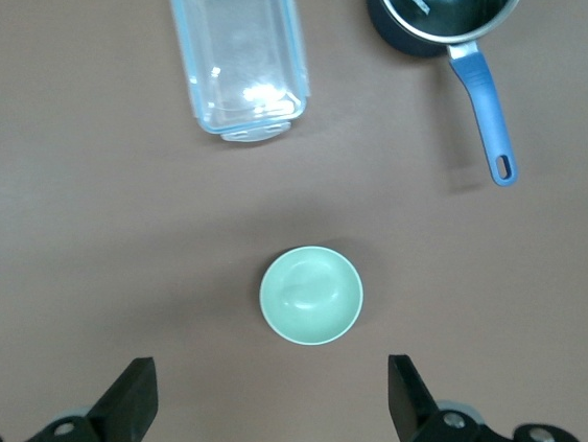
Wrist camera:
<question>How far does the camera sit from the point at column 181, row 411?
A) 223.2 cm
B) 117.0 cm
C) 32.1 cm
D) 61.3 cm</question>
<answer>D</answer>
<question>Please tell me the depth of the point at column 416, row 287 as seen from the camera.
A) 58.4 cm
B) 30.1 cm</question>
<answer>A</answer>
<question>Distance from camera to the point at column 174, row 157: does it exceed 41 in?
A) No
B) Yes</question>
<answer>A</answer>
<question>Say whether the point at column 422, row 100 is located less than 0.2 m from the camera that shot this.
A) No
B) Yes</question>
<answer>A</answer>
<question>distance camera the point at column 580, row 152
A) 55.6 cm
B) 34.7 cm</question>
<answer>A</answer>
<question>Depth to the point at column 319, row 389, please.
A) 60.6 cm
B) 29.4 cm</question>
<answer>A</answer>
